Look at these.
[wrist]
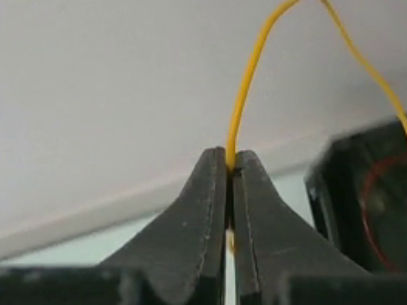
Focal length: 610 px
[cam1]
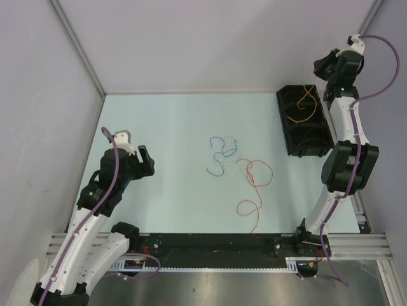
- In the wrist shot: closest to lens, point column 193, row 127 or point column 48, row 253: point column 193, row 127
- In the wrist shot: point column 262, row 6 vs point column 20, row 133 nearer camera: point column 262, row 6
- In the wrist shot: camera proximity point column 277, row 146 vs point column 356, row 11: point column 356, row 11
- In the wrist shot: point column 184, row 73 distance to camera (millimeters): 426
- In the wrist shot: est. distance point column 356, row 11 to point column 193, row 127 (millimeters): 170
